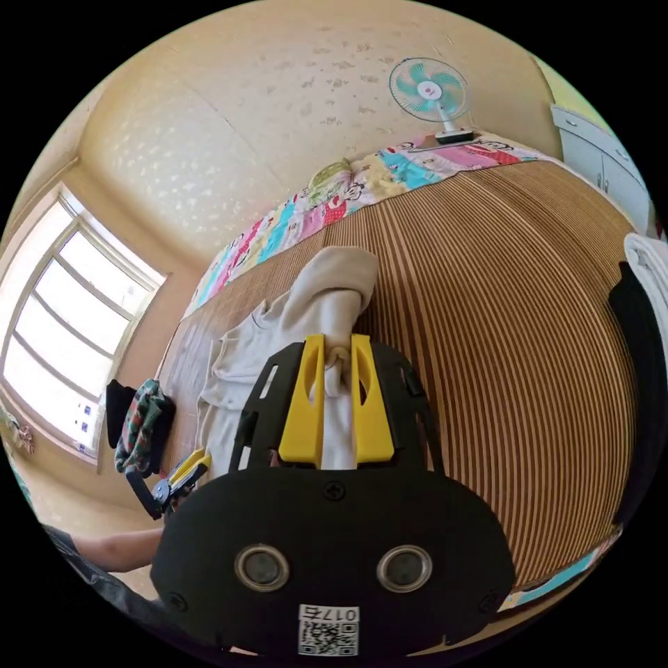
Could you check which is nearer to the camera, the spot at [306, 180] or the spot at [218, 233]? Format: JSON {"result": "spot at [306, 180]"}
How far away from the viewer does the spot at [266, 217] sit (metres)? Format: JSON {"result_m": 1.281}
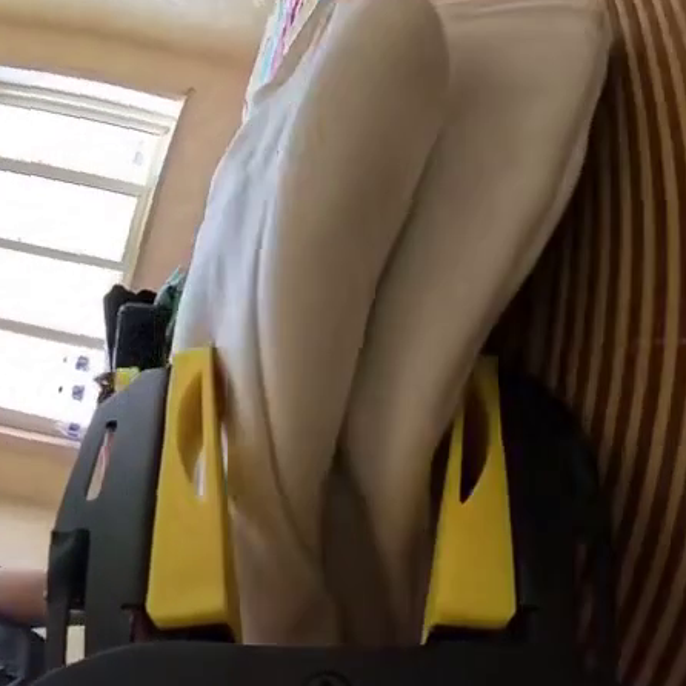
How far away from the viewer does the spot at [68, 342] sit (metres)? Format: JSON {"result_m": 2.061}
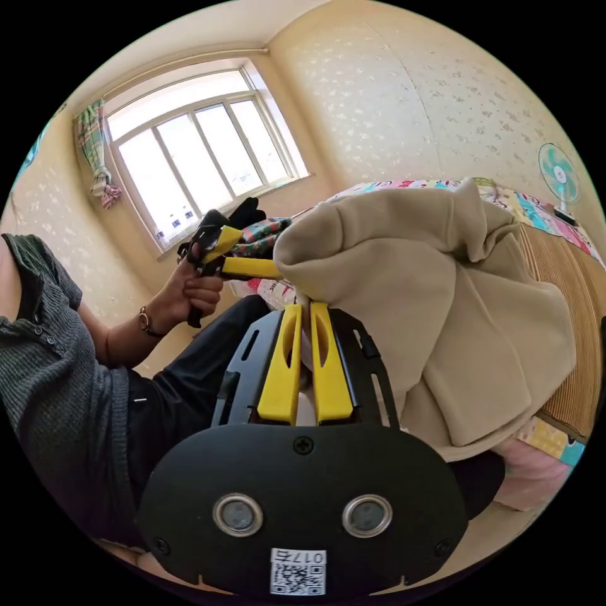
How far away from the viewer does the spot at [426, 174] sit (metres)? Format: JSON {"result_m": 1.147}
